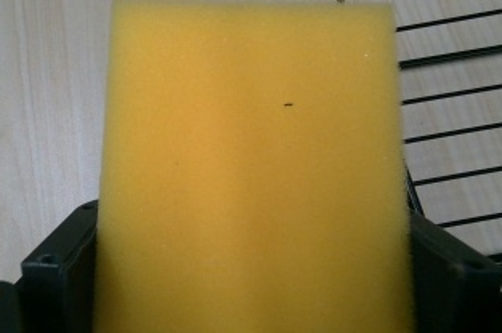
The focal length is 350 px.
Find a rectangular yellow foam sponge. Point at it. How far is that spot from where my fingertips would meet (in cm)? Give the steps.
Where the fingertips would meet: at (233, 218), depth ≈ 11.2 cm
Rectangular yellow foam sponge: at (252, 268), depth ≈ 7.2 cm
Forward = object depth - fingertip depth = 7.2 - 11.2 = -4.0 cm
Right of the fingertips ≈ 0.1 cm
Down from the fingertips ≈ 0.7 cm
Total distance = √(forward² + right² + down²) = √((-4.0)² + 0.1² + 0.7²) = 4.1 cm
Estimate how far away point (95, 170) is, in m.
0.174
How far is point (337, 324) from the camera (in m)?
0.071
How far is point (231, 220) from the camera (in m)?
0.073
